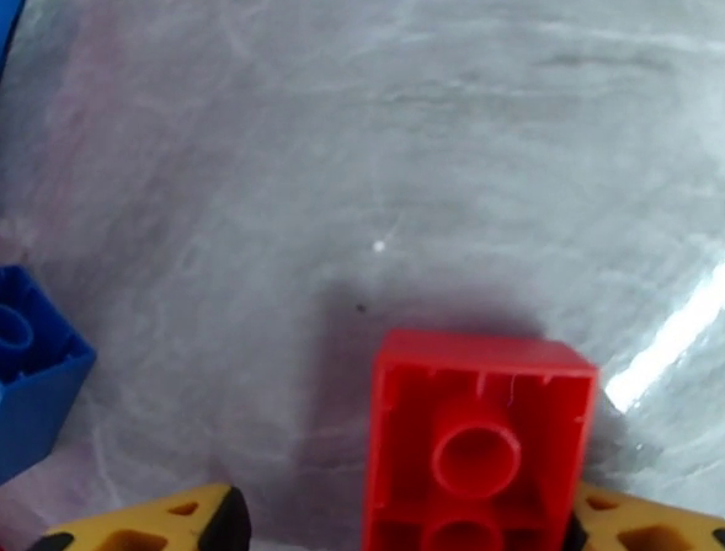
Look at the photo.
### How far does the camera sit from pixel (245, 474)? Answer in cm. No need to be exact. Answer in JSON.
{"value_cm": 10}

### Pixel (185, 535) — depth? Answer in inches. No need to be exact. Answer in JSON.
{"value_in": 3}

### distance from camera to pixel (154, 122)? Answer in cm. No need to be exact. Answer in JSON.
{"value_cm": 9}

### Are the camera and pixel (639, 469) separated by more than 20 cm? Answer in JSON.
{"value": false}

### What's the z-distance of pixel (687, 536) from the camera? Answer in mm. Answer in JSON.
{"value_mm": 59}

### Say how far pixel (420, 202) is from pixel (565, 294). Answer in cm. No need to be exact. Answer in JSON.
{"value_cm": 3}

